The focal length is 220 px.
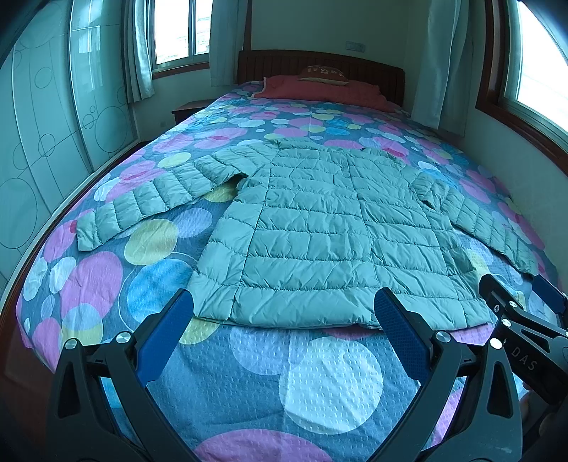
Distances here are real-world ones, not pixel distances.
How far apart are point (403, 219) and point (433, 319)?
0.206 meters

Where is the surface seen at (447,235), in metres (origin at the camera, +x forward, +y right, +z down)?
(0.336, 0.312, 0.011)

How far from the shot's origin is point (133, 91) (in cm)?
151.1

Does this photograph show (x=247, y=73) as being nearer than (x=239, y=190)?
No

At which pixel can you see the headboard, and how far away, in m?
(319,60), 1.411 m

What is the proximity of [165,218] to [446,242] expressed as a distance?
1.722 feet

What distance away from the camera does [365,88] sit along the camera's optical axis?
4.323 feet

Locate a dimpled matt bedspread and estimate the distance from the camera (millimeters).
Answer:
(319,383), 179 millimeters

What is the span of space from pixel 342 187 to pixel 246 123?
0.572 metres

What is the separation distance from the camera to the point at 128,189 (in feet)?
1.391

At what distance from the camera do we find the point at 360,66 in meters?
1.397

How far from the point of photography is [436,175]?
1.842ft

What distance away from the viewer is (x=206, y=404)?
15.7 centimetres

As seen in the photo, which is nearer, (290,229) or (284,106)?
(290,229)

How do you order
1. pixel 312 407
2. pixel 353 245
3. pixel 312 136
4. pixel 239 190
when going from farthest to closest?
pixel 312 136 → pixel 239 190 → pixel 353 245 → pixel 312 407

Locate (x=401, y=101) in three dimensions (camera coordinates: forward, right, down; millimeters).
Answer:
(1524, 1063, -1160)

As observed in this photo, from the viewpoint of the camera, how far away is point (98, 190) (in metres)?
0.423

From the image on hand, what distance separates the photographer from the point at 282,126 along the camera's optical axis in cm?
77.3

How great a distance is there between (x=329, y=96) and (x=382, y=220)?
1248 mm
